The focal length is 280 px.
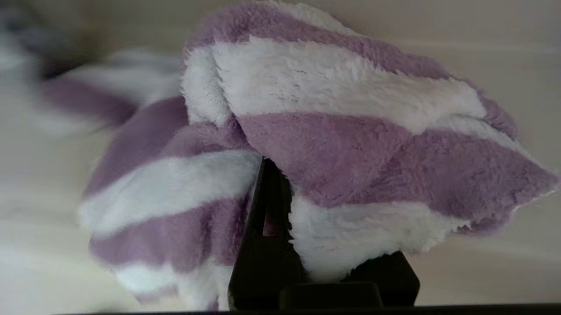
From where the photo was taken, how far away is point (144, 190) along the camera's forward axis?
121 millimetres
